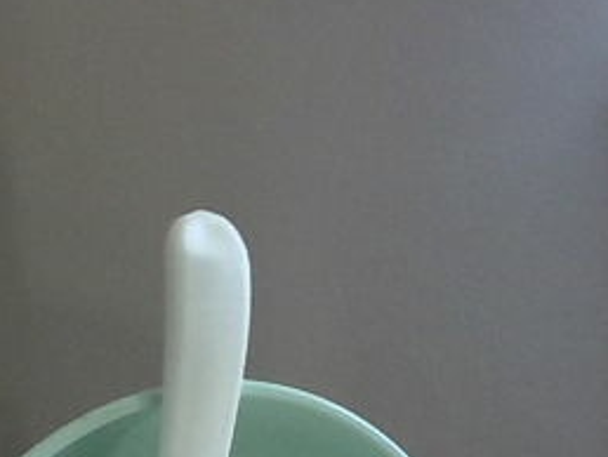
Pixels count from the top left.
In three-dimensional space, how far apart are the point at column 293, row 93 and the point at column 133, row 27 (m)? roughly 0.049 meters
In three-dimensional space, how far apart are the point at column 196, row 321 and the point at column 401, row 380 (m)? roughly 0.117 meters
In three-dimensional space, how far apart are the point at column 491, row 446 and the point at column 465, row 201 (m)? roughly 0.073 meters
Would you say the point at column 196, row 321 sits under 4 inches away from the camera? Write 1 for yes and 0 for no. 0
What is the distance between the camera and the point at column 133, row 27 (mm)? roughly 283 millimeters
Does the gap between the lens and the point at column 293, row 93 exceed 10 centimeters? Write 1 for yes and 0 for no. 1
